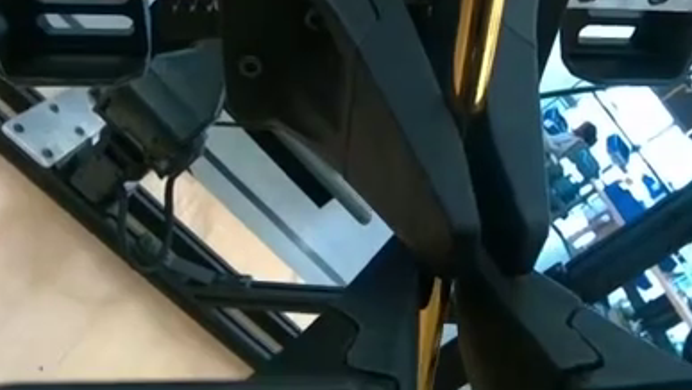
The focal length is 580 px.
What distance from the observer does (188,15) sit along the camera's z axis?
0.14 m

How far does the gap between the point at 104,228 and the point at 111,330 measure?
9.6 centimetres

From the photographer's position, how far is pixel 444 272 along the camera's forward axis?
8.8 centimetres

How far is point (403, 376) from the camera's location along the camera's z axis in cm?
6.4

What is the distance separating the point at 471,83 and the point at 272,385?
66 mm

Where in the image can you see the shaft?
[424,342]

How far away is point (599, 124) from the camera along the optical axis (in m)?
3.71

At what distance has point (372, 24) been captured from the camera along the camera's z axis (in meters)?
0.10

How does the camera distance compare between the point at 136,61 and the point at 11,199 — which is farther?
the point at 11,199

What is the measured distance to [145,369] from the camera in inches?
19.79

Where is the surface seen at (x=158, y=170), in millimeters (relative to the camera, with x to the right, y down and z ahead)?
(-166, -22, 522)

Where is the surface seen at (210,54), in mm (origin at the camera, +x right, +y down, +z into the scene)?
(-116, -121, 497)

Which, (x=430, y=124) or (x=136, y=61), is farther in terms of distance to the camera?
(x=136, y=61)

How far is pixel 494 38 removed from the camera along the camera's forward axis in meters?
0.09

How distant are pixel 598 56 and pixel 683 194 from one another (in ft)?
1.28

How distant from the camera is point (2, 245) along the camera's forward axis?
1.532ft

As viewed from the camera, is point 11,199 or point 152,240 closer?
point 11,199

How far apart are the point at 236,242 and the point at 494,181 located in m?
0.63
